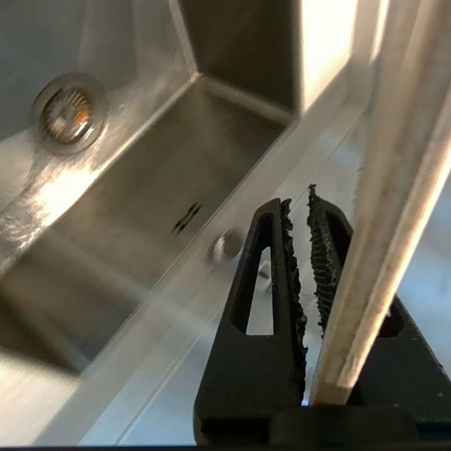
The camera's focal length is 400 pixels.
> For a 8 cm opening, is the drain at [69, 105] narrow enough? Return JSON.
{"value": false}
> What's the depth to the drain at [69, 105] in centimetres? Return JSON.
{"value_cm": 55.1}
